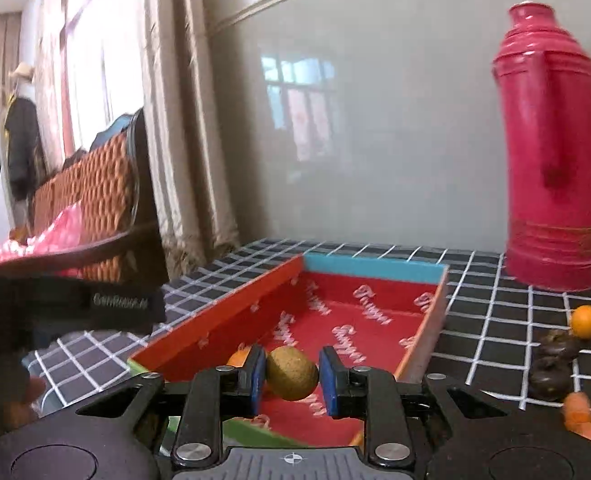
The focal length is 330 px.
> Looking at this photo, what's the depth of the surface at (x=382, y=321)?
32.3 centimetres or so.
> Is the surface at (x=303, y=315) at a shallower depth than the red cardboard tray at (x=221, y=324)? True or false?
false
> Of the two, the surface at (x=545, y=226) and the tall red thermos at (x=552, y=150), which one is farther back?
The surface at (x=545, y=226) is the farther one.
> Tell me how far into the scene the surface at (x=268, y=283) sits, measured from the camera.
Looks like 33.5 centimetres.
